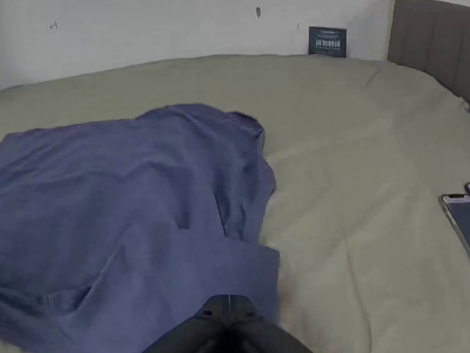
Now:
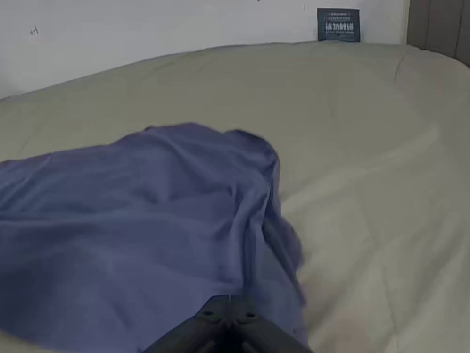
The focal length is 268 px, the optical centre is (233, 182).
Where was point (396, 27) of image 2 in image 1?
[379, 46]
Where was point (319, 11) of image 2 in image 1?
[311, 28]
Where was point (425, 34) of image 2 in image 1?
[402, 51]
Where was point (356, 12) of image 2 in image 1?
[344, 31]
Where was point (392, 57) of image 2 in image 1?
[370, 69]
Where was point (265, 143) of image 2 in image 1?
[254, 121]
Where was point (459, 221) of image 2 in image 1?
[401, 179]
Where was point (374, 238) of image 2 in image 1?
[331, 182]
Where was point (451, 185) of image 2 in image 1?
[398, 157]
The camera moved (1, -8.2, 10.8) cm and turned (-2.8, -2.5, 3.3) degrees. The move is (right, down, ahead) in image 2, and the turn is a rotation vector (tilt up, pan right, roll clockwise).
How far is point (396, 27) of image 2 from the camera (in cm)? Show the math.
Match in image 1: (379, 46)
Lens distortion: too large to triangulate
Depth ≈ 84.9 cm
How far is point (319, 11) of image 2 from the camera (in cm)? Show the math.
Match in image 1: (311, 28)
Lens distortion: too large to triangulate
Depth ≈ 85.5 cm
